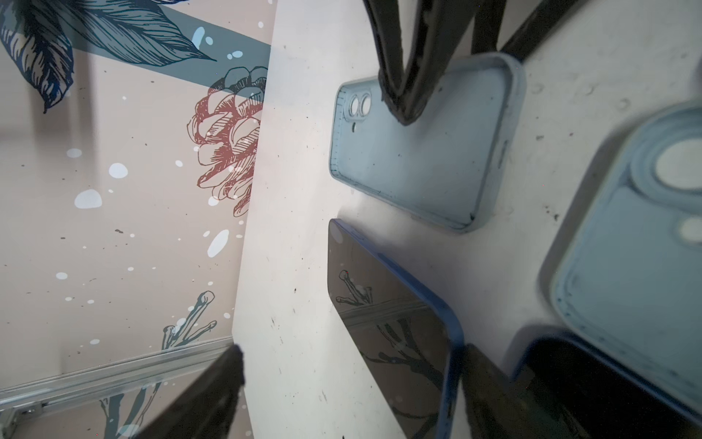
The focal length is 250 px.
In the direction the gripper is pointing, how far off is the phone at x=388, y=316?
1.9 in or so.
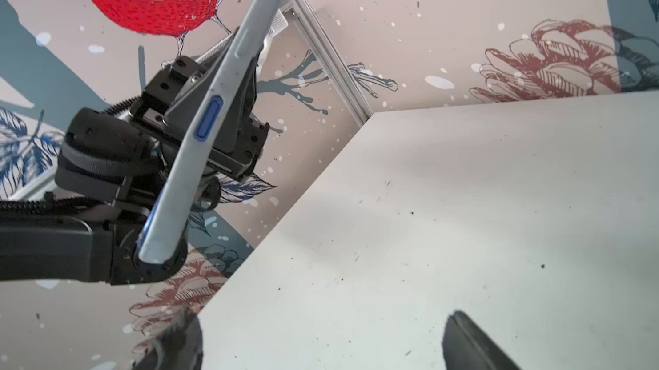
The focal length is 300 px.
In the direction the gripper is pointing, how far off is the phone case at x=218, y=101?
2.6 in or so.
